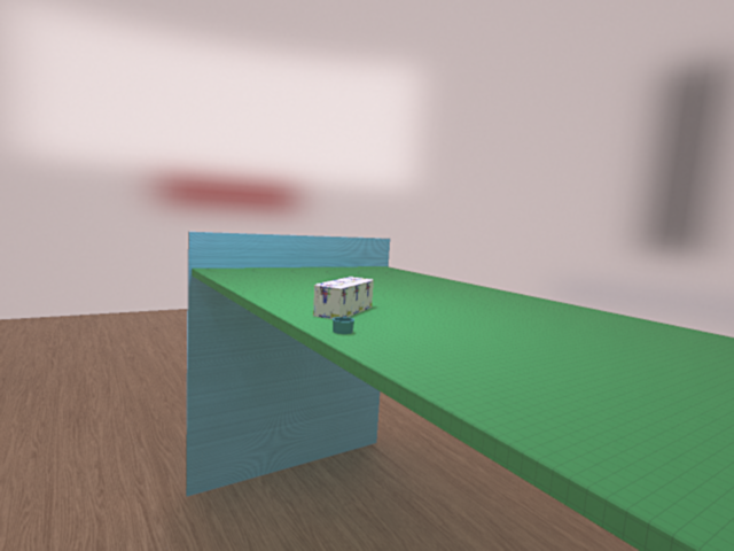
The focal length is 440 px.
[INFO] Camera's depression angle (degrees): 7 degrees
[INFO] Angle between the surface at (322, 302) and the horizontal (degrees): 90 degrees
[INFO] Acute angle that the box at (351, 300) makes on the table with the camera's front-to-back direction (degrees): 24 degrees
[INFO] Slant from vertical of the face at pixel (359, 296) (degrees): 0 degrees
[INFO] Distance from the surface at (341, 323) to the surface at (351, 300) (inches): 7 inches
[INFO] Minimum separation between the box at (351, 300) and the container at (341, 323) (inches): 3 inches
